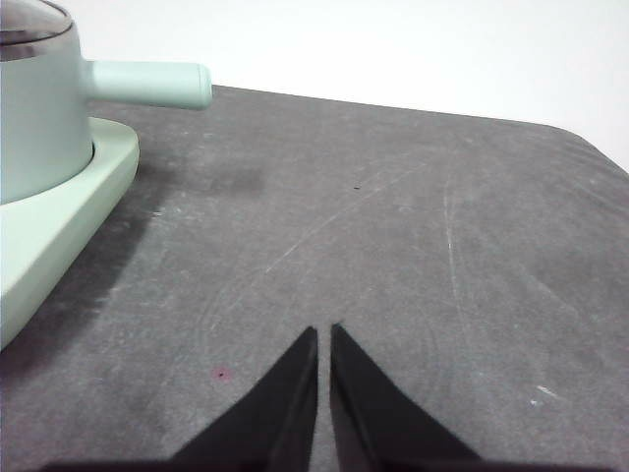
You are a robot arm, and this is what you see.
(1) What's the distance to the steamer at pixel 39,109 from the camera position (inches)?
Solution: 10.1
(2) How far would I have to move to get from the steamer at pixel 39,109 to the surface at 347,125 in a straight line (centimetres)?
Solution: 41.2
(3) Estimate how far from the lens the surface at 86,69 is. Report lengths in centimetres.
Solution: 28.8
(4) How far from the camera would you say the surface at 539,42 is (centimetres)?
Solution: 64.4
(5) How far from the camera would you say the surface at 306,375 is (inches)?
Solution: 3.6
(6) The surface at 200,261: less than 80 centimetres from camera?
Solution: Yes
